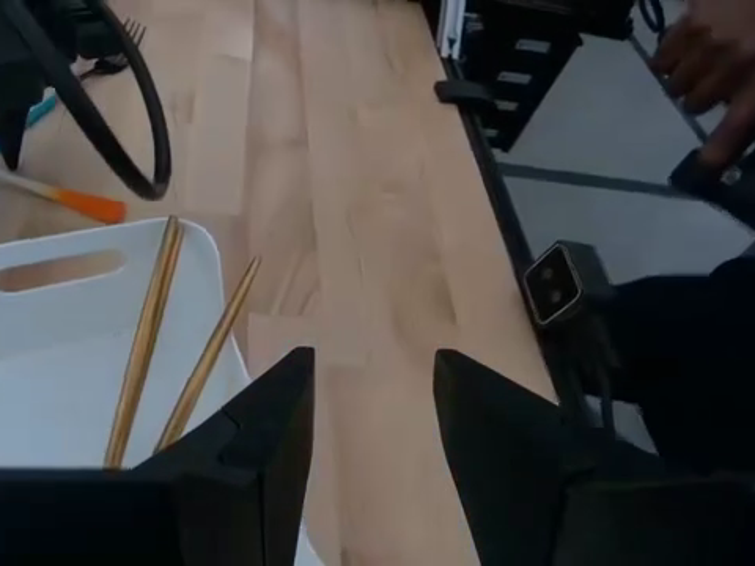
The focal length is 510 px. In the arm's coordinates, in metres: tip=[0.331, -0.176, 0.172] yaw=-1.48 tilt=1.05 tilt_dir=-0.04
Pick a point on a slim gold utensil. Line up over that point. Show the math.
Slim gold utensil: pixel (148, 327)
Where the gripper would land: (271, 557)
Offset right in the picture ~ -0.070 m
Offset up in the picture ~ 0.073 m
Picture right, in the arm's axes = (cos(yaw), sin(yaw)) = (cos(-1.48), sin(-1.48)) = (0.091, -0.996)
Picture up, in the arm's axes = (-sin(yaw), cos(yaw)) = (0.996, 0.091)
Move = offset right * picture right + offset up * picture up = -0.070 * (0.091, -0.996) + 0.073 * (0.996, 0.091) = (0.066, 0.076) m
New position = tip + move = (0.331, -0.176) + (0.066, 0.076) = (0.397, -0.100) m
Distance to move = sqrt(0.066**2 + 0.076**2) = 0.101 m
Lined up to begin with (within 0.02 m)? 0.101 >= 0.02, so no
